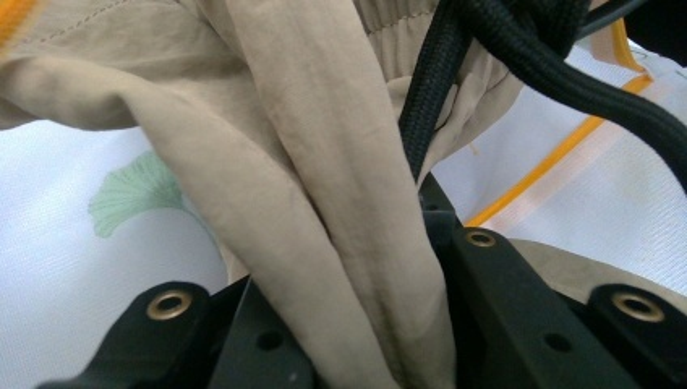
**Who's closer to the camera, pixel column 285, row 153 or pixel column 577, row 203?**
pixel column 285, row 153

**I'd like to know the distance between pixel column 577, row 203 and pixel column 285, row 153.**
about 19.9 cm

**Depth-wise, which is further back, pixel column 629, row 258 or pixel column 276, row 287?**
pixel column 629, row 258

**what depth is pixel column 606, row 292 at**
about 6.4 cm

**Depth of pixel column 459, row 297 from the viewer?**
about 7.4 cm

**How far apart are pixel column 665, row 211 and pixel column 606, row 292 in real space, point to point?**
about 20.7 cm

